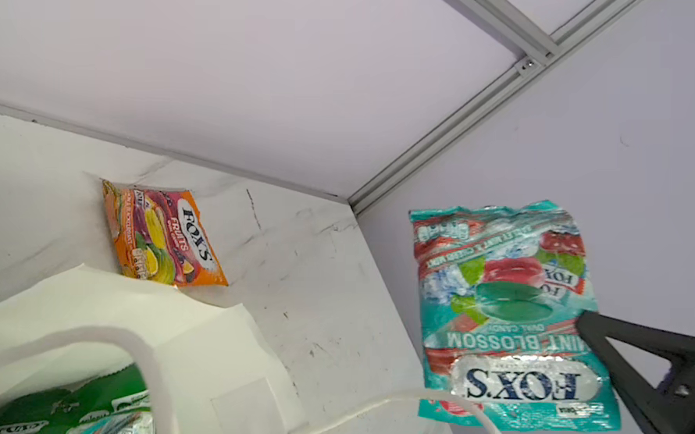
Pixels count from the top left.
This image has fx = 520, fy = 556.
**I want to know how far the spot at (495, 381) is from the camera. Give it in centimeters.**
approx. 44.1cm

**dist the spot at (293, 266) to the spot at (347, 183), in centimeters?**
approx. 28.9cm

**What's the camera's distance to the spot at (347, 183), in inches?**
approx. 41.4in

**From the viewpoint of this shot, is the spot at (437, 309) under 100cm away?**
yep

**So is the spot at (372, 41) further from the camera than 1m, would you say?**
nope

